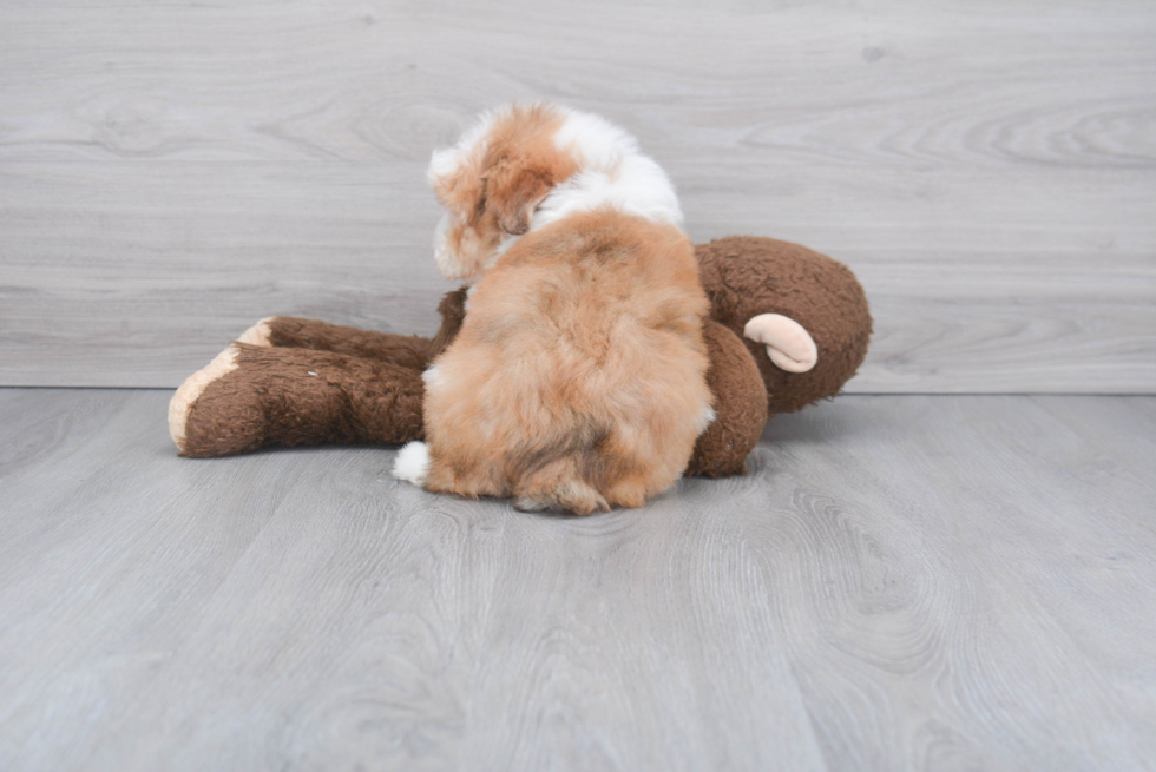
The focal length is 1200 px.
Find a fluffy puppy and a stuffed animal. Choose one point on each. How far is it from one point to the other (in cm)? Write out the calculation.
Fluffy puppy: at (560, 319), depth ≈ 68.1 cm
Stuffed animal: at (381, 373), depth ≈ 78.8 cm
Offset in the image plane ≈ 12.2 cm
Depth offset = 78.8 − 68.1 = 10.7 cm
Distance = √(offset in the image plane² + depth offset²) = √(12.2² + 10.7²) = 16.2 cm
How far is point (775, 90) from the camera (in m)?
0.894
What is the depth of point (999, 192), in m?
0.924
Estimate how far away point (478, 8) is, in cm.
87.1
